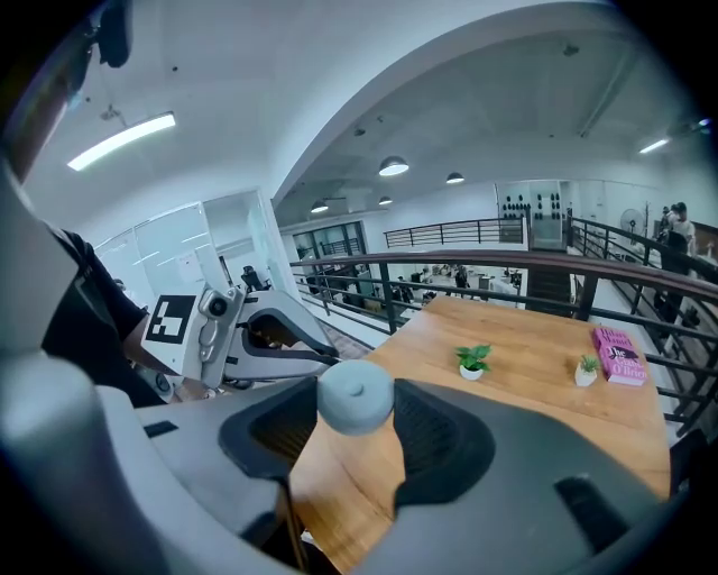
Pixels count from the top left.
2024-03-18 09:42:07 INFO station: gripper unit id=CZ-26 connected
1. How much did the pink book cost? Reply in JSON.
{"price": null, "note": "can't tell from the photo"}
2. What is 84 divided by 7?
84 divided by 7 is 12.
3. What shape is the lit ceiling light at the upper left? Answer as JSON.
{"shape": "long, thin rectangle"}
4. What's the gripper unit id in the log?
CZ-26
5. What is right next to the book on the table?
A small potted plant
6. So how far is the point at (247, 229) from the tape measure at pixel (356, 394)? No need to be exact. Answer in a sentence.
As the crow flies, the point at (247, 229) to the tape measure at pixel (356, 394) is 5.5 metres.
